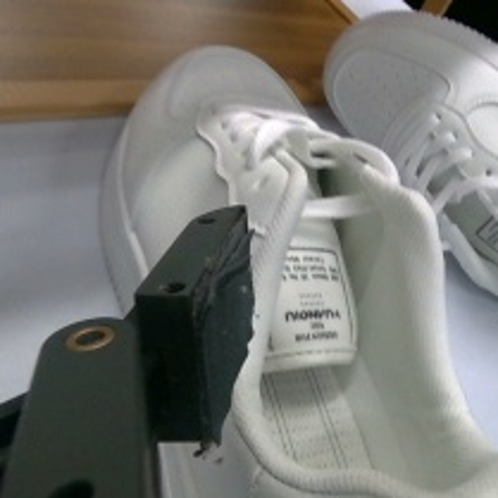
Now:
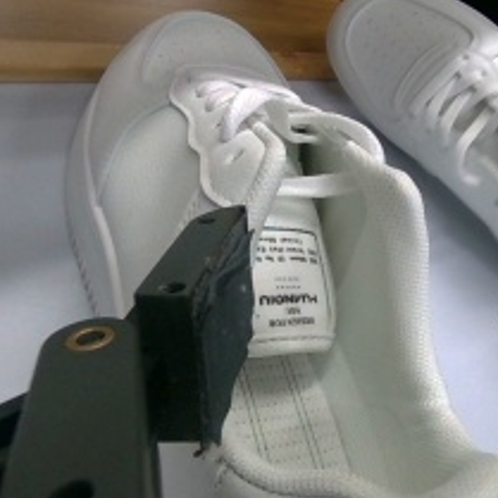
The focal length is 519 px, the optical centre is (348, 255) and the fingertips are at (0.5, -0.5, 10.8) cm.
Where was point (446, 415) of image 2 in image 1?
[466, 422]
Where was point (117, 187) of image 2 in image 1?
[151, 213]
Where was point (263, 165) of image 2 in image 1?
[287, 190]
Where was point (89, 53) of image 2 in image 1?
[118, 89]
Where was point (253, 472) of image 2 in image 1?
[287, 473]
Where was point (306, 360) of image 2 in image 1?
[330, 374]
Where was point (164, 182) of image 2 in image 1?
[194, 208]
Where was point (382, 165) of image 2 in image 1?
[396, 186]
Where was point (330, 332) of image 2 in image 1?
[352, 345]
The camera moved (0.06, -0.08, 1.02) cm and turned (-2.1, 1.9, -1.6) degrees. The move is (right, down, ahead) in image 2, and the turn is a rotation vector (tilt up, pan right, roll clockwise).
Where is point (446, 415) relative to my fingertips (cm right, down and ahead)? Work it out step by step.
Same point in image 1: (466, 422)
Lens distortion: small
Corrected for the turn = (466, 422) rotated by (2.1, -1.9, 1.6) degrees = (442, 403)
Parallax in y = 403 - 415 = -12 px
Pixels from centre = 403 - 255 = 148 px
Depth = (focal length * move down - pixels from centre * move ahead) / parallax = (519 * (-0.08) - 148 * 1.02) / (-12) = (-41.52 - 150.96) / (-12) = -192.48 / (-12) = 16.0 cm
Right of the camera = (x - centre x) * depth / focal length = (446 - 348) * 16.0 / 519 = 3.0 cm
Down from the camera = (y - centre y) * depth / focal length = (415 - 255) * 16.0 / 519 = 4.9 cm
From the fingertips = (right, down, depth) - fingertips = (3.0, 4.9, 16.0) - (0.5, -0.5, 10.8) = (2.5, 5.4, 5.2) cm
Between the fingers? no
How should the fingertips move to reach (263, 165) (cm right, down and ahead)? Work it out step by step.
Same point in image 1: (287, 190)
Lens distortion: small
Corrected for the turn = (287, 190) rotated by (2.1, -1.9, 1.6) degrees = (271, 168)
Parallax in x = 271 - 263 = 8 px, too small to triangulate
Depth: about 13.1 cm
Right of the camera = (x - centre x) * depth / focal length = (263 - 348) * 13.1 / 519 = -2.1 cm
Down from the camera = (y - centre y) * depth / focal length = (165 - 255) * 13.1 / 519 = -2.3 cm
From the fingertips = (right, down, depth) - fingertips = (-2.1, -2.3, 13.1) - (0.5, -0.5, 10.8) = (-2.6, -1.8, 2.3) cm
Between the fingers? no
